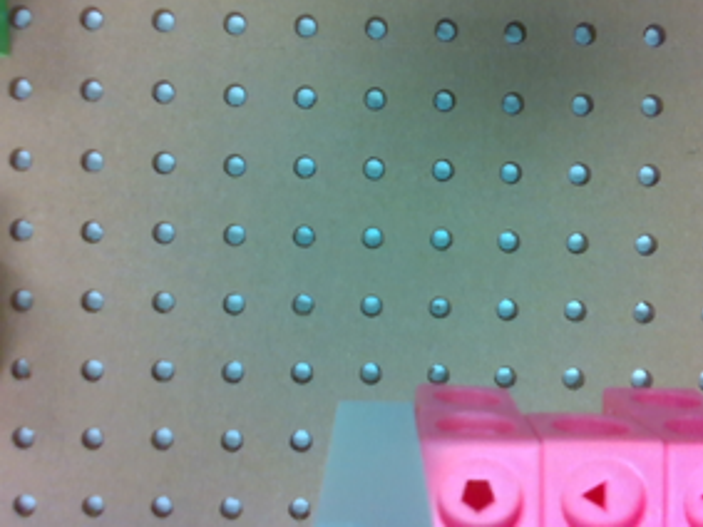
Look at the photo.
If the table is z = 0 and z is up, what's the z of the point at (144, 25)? Its height is 0.0cm.
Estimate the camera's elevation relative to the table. The camera is at 28.1cm.
